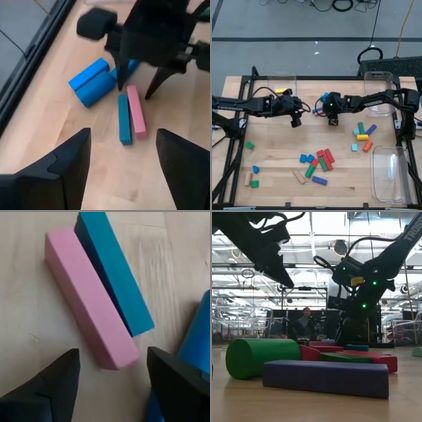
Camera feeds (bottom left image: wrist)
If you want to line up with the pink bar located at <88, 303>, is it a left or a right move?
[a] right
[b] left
[b] left

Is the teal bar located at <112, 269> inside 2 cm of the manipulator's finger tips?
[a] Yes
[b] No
[b] No

